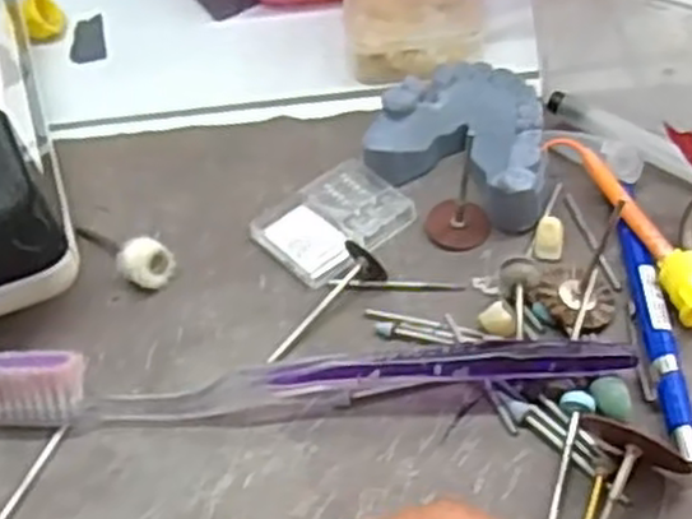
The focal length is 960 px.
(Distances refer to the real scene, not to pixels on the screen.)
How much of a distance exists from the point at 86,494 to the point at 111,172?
12.9 cm

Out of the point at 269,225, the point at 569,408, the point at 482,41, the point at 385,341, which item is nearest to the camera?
the point at 569,408

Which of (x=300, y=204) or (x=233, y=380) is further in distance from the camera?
(x=300, y=204)

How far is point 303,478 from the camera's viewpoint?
0.269 meters

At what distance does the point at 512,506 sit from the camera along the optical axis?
0.830 ft

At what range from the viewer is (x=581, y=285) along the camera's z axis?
28.6 centimetres

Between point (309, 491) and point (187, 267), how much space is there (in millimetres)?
94

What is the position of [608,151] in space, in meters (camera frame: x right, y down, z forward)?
(0.086, -0.036, 0.307)

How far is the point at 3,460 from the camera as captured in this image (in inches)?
11.34

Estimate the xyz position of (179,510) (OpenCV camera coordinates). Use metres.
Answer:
(-0.042, 0.066, 0.268)

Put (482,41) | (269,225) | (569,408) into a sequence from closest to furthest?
(569,408)
(269,225)
(482,41)

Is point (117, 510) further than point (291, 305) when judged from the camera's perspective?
No

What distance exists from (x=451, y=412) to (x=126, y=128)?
17.9cm

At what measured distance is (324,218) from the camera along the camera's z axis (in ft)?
1.068

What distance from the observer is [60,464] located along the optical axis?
284 mm

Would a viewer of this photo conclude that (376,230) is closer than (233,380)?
No

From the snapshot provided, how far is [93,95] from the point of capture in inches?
15.62

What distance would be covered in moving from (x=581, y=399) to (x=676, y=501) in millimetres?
37

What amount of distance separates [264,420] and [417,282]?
0.208 ft

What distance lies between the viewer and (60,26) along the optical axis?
0.426m

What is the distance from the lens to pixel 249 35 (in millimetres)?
416

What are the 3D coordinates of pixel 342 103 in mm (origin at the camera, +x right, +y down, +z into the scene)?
(-1, -60, 372)

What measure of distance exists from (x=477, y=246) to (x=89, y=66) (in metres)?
0.189
